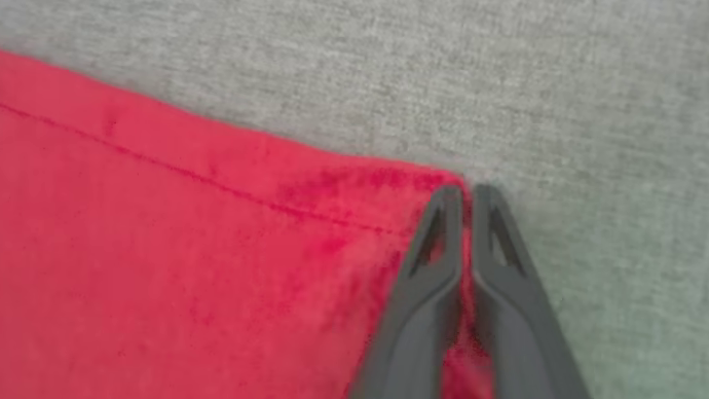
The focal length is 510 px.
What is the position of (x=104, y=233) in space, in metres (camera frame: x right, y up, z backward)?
(-0.049, -0.007, -0.113)

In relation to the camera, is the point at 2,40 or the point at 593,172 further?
the point at 2,40

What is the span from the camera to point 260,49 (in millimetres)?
113

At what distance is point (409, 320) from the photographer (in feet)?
0.24

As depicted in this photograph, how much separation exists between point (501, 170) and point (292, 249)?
0.04 meters

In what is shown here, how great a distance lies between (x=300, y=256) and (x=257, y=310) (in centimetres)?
1.3

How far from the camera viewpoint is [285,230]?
10.5 centimetres

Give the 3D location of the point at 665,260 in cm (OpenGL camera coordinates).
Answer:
(6.1, -1.2, -9.1)

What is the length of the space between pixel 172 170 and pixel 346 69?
41mm

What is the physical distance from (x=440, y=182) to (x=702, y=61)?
6.1 cm

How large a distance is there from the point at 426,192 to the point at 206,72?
0.06 meters

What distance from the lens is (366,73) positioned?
10.7 centimetres

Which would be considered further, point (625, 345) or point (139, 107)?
point (139, 107)

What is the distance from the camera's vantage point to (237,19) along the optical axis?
11.5 cm

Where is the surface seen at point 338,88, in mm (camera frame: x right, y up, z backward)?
(-3, 23, -108)

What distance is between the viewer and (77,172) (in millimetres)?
116

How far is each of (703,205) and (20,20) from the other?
0.511 feet

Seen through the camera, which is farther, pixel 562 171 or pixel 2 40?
pixel 2 40

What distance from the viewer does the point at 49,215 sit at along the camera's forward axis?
4.58 inches

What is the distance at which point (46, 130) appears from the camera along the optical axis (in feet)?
0.39

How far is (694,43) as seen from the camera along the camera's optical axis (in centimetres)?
9.2
